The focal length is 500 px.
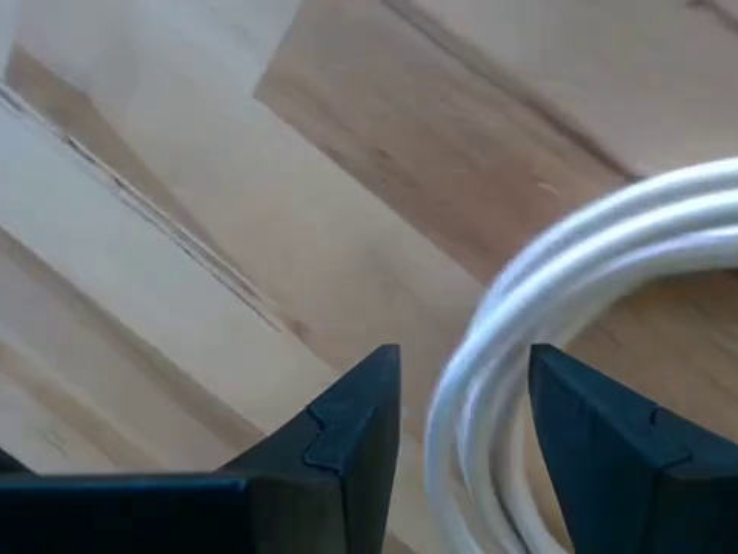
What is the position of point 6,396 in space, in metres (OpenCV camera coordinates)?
(-0.146, 0.048, 0.218)

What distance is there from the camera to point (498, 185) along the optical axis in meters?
0.120

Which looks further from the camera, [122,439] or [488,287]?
[122,439]

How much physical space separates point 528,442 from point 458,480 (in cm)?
2.3

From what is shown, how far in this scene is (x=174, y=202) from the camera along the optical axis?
0.154 metres

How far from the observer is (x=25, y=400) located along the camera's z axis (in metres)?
0.214

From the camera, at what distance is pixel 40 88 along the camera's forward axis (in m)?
0.156

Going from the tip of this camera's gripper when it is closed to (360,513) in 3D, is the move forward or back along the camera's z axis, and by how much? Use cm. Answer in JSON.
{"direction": "back", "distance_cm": 3.9}

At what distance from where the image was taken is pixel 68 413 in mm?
209

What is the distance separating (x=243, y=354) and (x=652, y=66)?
0.140 metres

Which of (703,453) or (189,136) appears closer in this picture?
(703,453)

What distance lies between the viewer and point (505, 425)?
122 millimetres

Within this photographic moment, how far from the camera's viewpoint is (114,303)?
0.178 m

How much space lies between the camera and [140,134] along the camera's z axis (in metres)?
0.150

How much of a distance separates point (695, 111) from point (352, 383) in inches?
3.60

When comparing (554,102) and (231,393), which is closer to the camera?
(554,102)

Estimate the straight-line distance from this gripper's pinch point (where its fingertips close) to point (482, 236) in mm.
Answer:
35

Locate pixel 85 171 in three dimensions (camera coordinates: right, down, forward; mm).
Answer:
(-86, -32, 162)

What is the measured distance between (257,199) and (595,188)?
0.090m

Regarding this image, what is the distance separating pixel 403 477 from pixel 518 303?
0.084 meters

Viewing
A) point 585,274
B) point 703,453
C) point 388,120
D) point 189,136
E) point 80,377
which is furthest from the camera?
point 80,377

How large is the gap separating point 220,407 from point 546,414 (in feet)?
0.408

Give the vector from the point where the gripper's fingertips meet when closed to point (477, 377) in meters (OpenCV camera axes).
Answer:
(0.003, 0.005, 0.010)

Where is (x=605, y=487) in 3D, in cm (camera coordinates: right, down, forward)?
(3.4, 3.0, 6.8)

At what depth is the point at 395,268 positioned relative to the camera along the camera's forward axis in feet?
0.450

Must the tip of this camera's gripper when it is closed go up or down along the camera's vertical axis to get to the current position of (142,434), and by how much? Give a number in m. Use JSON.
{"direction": "down", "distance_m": 0.041}

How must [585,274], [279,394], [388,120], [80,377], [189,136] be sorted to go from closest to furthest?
[585,274]
[388,120]
[189,136]
[279,394]
[80,377]
